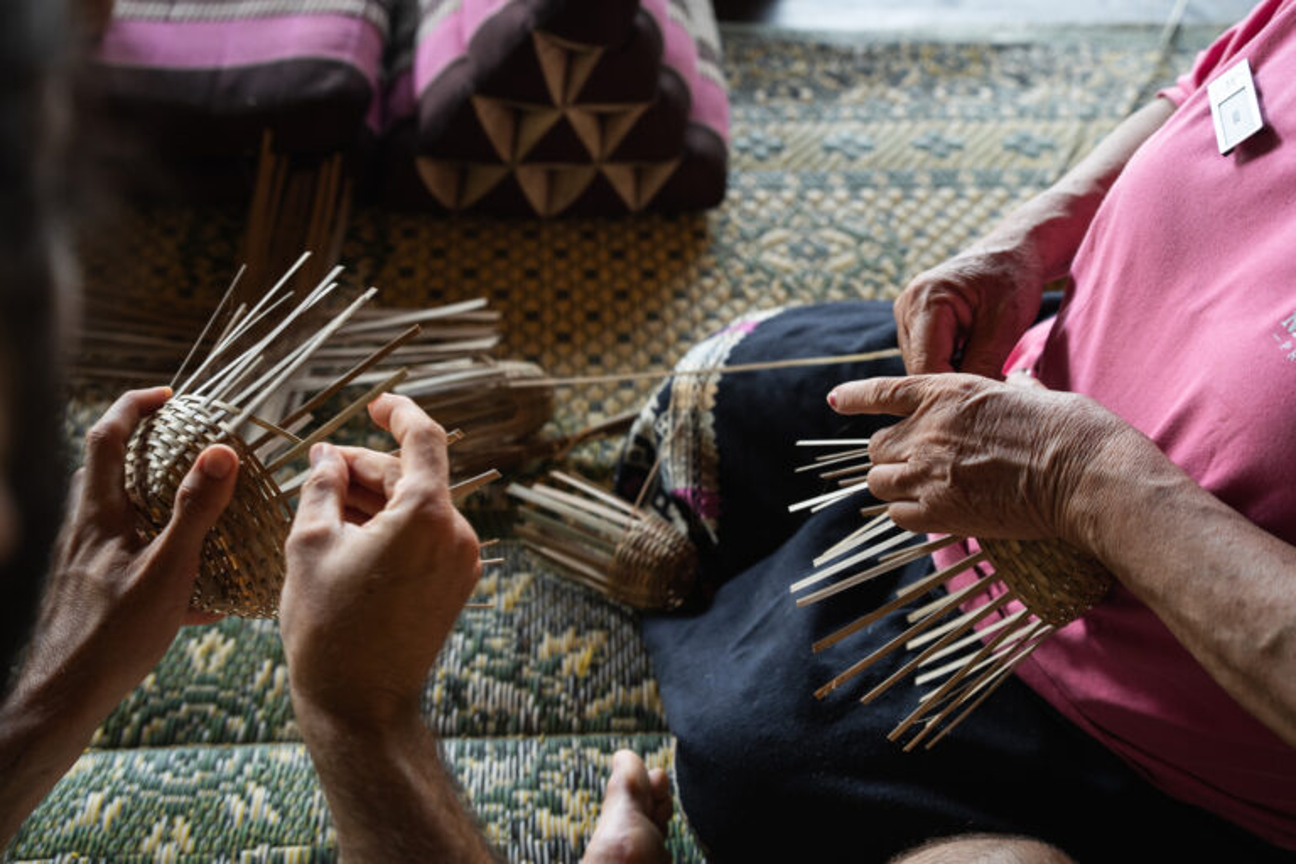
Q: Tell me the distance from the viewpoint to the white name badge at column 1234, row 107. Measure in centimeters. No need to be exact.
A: The camera is 74 cm from the white name badge at column 1234, row 107.
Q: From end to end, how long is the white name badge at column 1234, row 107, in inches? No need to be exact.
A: About 2 in, I think.
